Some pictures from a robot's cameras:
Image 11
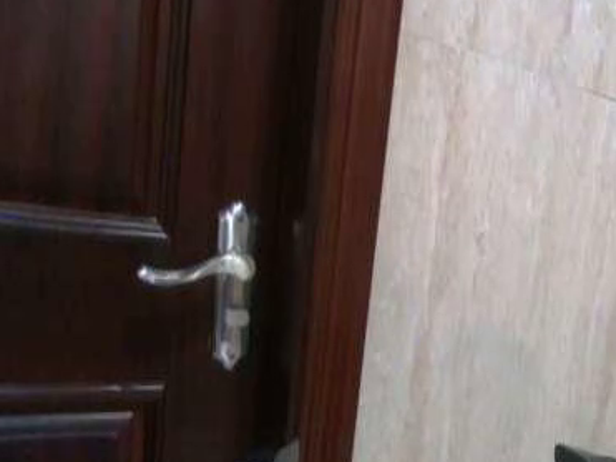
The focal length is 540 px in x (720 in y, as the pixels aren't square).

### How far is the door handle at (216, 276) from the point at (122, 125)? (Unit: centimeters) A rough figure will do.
14

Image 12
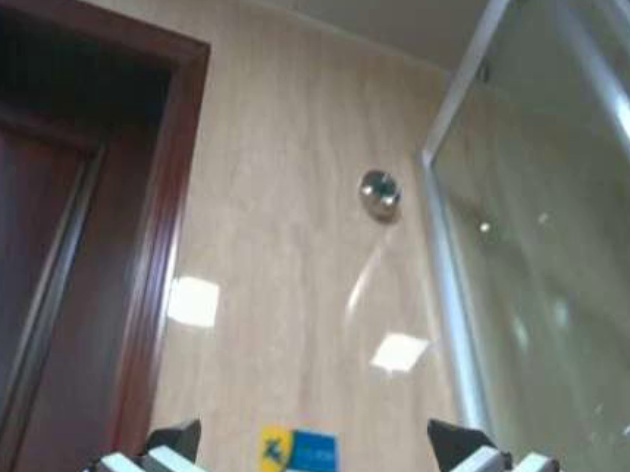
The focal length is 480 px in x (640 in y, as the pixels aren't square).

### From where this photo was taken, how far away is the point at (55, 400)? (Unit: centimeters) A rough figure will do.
69

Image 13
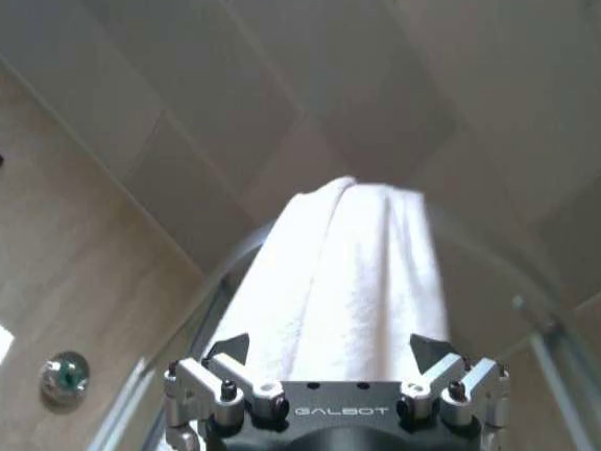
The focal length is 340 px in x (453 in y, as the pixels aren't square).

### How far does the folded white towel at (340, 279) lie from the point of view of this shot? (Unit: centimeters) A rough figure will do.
36

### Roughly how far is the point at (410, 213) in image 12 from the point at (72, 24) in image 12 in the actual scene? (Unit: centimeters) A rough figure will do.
78

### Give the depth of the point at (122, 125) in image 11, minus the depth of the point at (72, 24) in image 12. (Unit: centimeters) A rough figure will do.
-43

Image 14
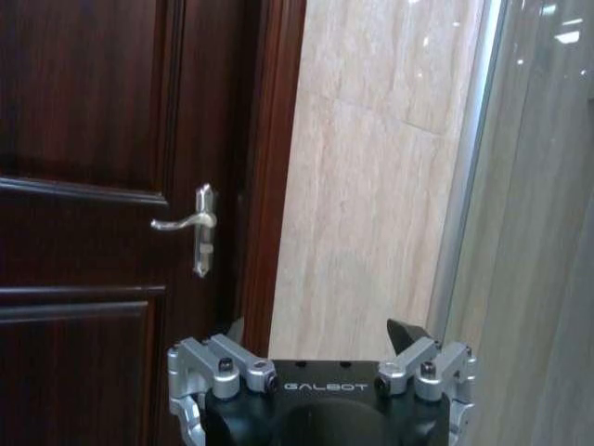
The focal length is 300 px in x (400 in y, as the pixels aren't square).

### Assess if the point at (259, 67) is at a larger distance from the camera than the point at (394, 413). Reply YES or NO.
YES

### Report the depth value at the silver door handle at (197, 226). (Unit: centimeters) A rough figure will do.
58

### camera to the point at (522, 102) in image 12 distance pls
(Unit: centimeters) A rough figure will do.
86

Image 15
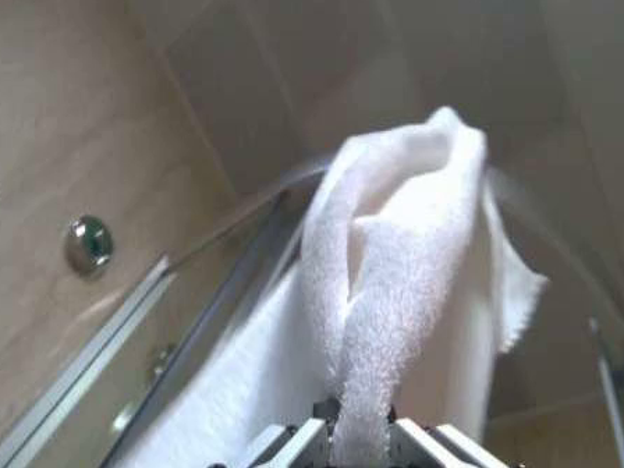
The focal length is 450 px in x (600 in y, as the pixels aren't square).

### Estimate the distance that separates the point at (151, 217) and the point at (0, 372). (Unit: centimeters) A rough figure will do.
43

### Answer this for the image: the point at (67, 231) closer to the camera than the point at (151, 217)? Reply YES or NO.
YES

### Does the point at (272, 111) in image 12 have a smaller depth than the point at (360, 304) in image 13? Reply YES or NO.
NO

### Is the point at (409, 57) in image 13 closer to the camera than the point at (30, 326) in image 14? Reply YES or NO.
NO

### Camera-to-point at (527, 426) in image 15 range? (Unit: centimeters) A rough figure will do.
124

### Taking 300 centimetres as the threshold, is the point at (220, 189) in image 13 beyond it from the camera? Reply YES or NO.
NO

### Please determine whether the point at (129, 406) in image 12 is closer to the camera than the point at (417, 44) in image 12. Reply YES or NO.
YES

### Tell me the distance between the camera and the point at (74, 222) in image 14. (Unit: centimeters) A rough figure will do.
50

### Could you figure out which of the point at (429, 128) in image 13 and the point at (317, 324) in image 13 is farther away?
point at (429, 128) in image 13

